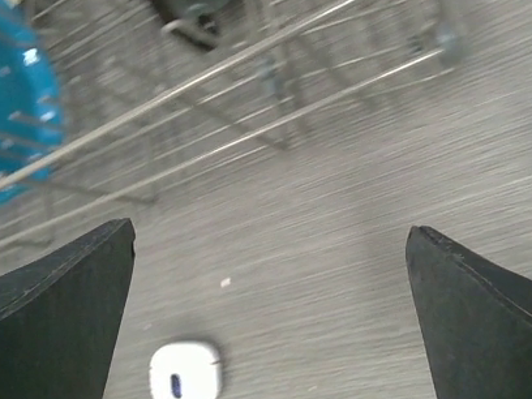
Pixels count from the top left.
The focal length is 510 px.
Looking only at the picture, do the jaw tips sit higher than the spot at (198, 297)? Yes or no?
yes
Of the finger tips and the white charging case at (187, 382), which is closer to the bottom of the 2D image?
the white charging case at (187, 382)
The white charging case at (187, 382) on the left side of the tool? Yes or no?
yes
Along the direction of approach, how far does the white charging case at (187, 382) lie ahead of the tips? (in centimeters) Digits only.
3.7
